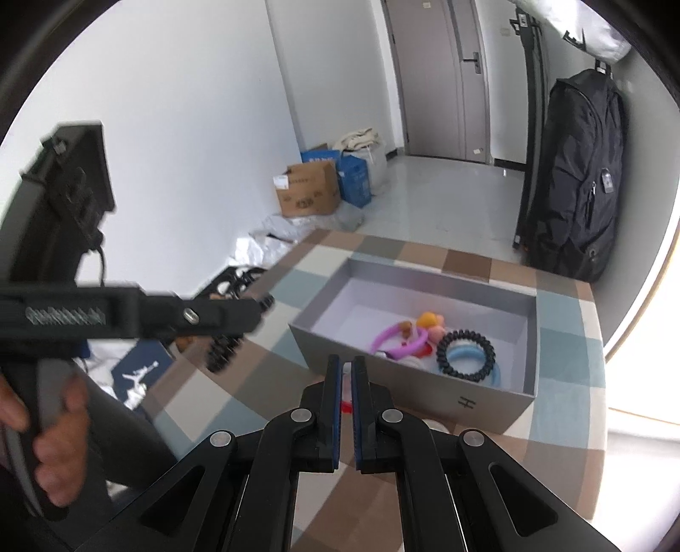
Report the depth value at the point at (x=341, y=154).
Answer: About 121 cm
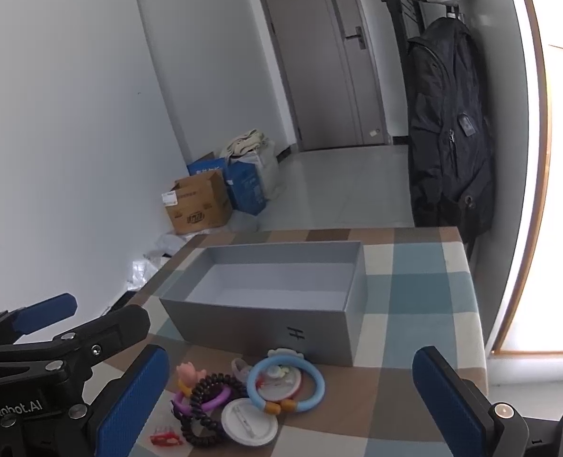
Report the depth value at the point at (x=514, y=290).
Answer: About 36 cm
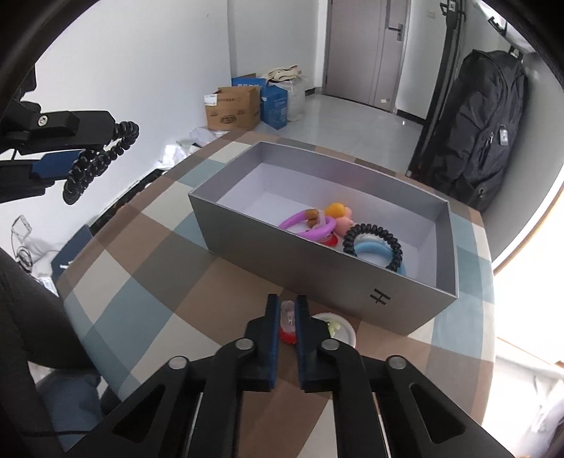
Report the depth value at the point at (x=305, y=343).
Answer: About 8 cm
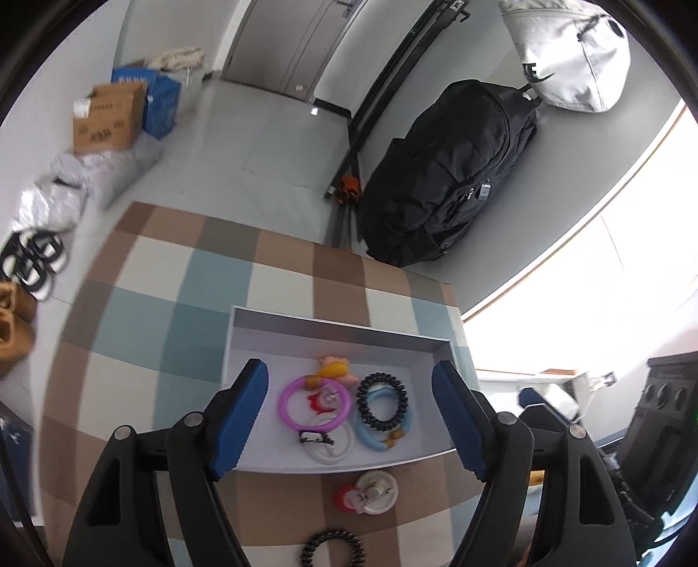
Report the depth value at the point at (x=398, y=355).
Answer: About 24 cm
